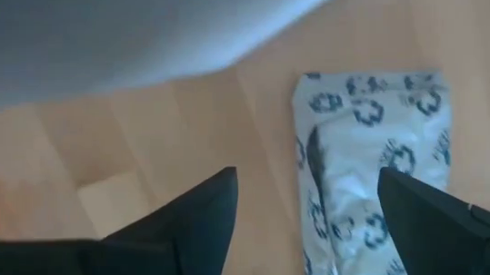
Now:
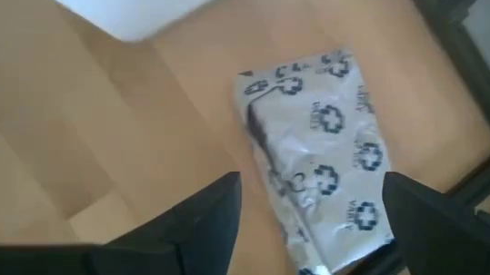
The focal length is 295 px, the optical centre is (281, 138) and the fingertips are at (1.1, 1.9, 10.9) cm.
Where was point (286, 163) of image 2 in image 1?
[337, 203]
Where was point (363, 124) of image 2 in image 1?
[433, 176]
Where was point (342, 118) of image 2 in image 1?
[414, 164]
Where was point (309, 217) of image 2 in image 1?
[345, 269]
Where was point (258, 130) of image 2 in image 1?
[317, 158]
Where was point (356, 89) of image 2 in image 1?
[440, 133]
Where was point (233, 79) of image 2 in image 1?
[298, 80]
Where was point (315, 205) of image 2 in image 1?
[355, 258]
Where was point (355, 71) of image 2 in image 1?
[445, 111]
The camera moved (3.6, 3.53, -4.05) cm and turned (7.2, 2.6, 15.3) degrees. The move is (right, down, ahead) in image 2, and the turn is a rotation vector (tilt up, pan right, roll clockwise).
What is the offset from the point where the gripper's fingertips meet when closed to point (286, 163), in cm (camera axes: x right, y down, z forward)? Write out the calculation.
Same point in image 1: (337, 203)
Lens distortion: small
Corrected for the turn = (337, 203) rotated by (-7.2, -2.6, -15.3) degrees = (345, 226)
Shift in y = 226 - 163 = 63 px
Pixels from centre = 226 - 138 = 88 px
Depth = (focal length * move down - pixels from centre * move ahead) / shift = (295 * 3.53 - 88 * (-4.05)) / 63 = (1041.35 - (-356.4)) / 63 = 1397.75 / 63 = 22.2 cm
Right of the camera = (x - centre x) * depth / focal length = (286 - 281) * 22.2 / 295 = 0.4 cm
Down from the camera = (y - centre y) * depth / focal length = (163 - 138) * 22.2 / 295 = 1.9 cm
Offset = (right, down, depth) - fingertips = (0.4, 1.9, 22.2) - (1.1, 1.9, 10.9) = (-0.7, 0.0, 11.3) cm
If I closed now, would that point be between the fingertips? no
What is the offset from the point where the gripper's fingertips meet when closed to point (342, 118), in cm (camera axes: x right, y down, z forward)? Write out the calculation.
Same point in image 1: (414, 164)
Lens distortion: small
Corrected for the turn = (414, 164) rotated by (-7.2, -2.6, -15.3) degrees = (407, 166)
Shift in x = 407 - 342 = 65 px
Pixels from centre = 407 - 281 = 126 px
Depth = (focal length * move right - pixels from centre * move ahead) / shift = (295 * 3.6 - 126 * (-4.05)) / 65 = (1062 - (-510.3)) / 65 = 1572.3 / 65 = 24.2 cm
Right of the camera = (x - centre x) * depth / focal length = (342 - 281) * 24.2 / 295 = 5.0 cm
Down from the camera = (y - centre y) * depth / focal length = (118 - 138) * 24.2 / 295 = -1.6 cm
Offset = (right, down, depth) - fingertips = (5.0, -1.6, 24.2) - (1.1, 1.9, 10.9) = (3.9, -3.5, 13.3) cm
If I closed now, would that point be between the fingertips? no
